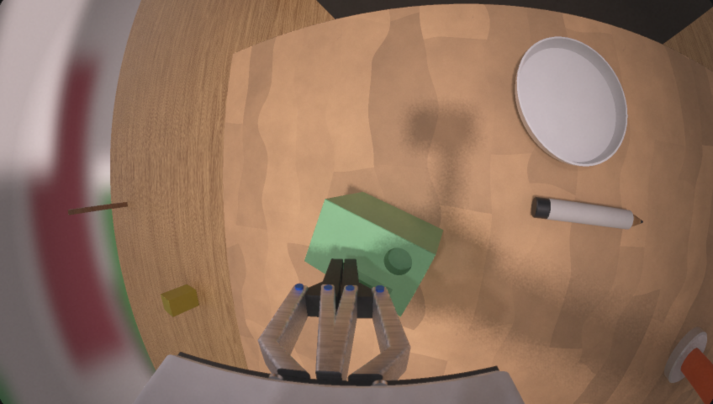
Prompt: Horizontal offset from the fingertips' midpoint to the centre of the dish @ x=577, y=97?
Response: 23 cm

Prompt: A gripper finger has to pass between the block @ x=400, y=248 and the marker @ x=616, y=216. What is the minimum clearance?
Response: 8 cm

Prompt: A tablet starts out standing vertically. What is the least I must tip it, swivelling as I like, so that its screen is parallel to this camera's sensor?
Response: 66°

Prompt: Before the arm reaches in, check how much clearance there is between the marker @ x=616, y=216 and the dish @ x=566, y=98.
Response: 3 cm

